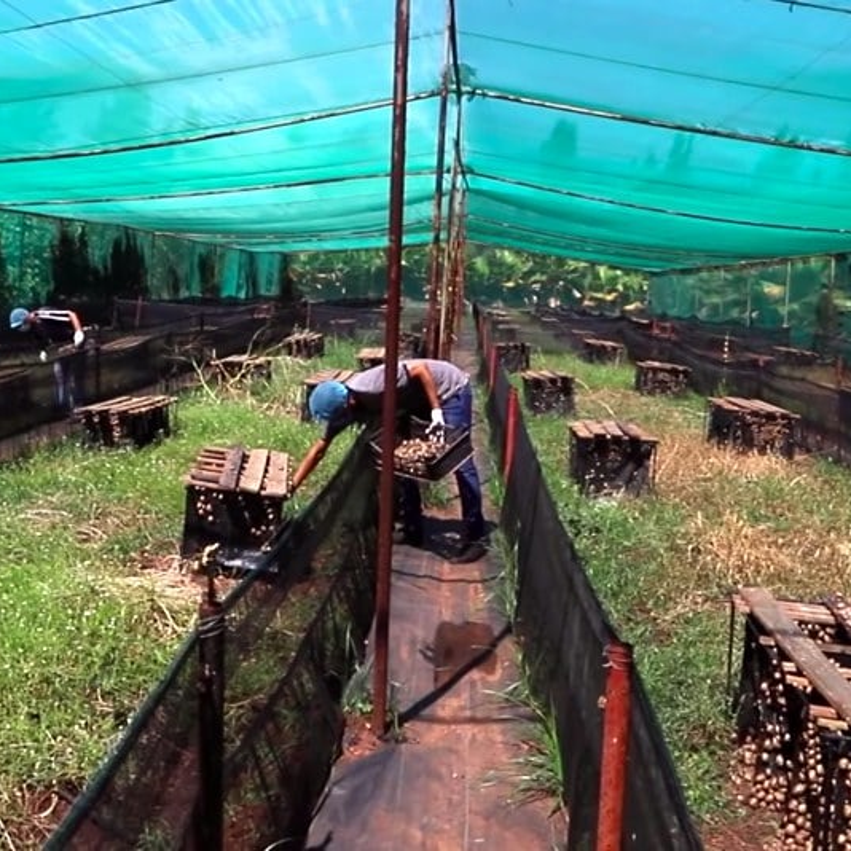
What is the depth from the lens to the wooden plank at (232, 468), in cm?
623.2
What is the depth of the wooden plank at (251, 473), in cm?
624.4
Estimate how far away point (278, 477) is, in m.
6.207
